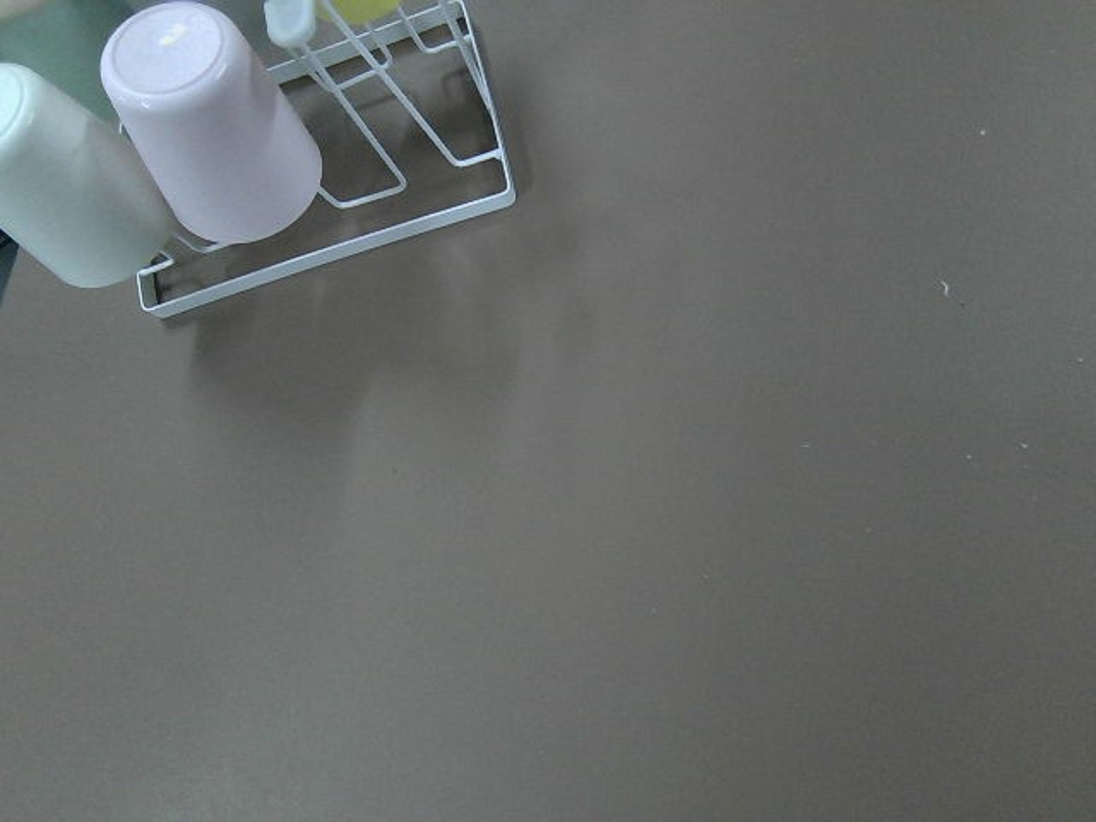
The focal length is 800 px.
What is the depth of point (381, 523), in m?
0.426
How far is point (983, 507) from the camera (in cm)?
37.4
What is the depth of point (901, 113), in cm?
41.7
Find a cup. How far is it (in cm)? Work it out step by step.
Position in the image: (223, 141)
Edges: (145, 159), (274, 83)
Size in pixels = sqrt((274 - 145)**2 + (159 - 83)**2) = 150 px
True size ~ 6.3 cm
Distance = focal length * true size / size in pixels = 800 * 6.3 / 150 = 33.6 cm
